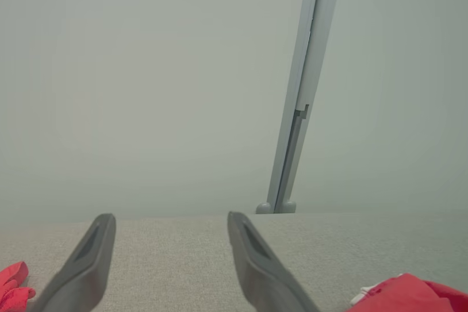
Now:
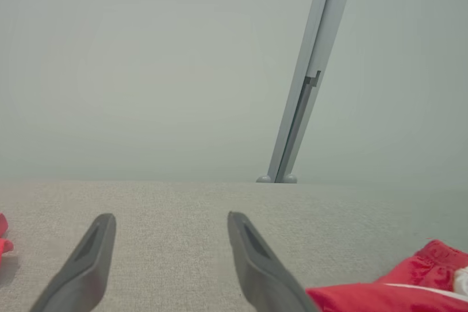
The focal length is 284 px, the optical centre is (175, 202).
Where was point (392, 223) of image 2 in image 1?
[380, 251]
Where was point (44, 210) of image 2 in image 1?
[59, 254]
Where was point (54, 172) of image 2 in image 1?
[65, 209]
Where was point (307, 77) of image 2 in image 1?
[297, 110]
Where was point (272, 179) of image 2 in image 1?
[271, 208]
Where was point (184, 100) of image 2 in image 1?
[183, 138]
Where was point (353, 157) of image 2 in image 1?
[348, 180]
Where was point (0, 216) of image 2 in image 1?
[22, 264]
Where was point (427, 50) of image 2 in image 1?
[409, 78]
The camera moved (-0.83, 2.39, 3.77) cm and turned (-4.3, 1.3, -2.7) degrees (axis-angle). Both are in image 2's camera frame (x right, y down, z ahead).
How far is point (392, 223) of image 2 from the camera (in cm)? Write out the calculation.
Same point in image 1: (380, 251)
Lens distortion: too large to triangulate
Depth by eye ≈ 35.3 cm
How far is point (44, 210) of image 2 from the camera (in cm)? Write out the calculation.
Same point in image 1: (59, 254)
Lens distortion: small
Corrected for the turn = (59, 254) rotated by (4.3, -1.3, 2.7) degrees = (51, 227)
Disparity in y = 227 − 210 = 17 px
Pixels from centre = 227 − 202 = 25 px
Depth = (focal length × move down − pixels from centre × move ahead) / disparity = (284 × 2.39 − 25 × 3.77) / 17 = (678.76 − 94.25) / 17 = 584.51 / 17 = 34.4 cm
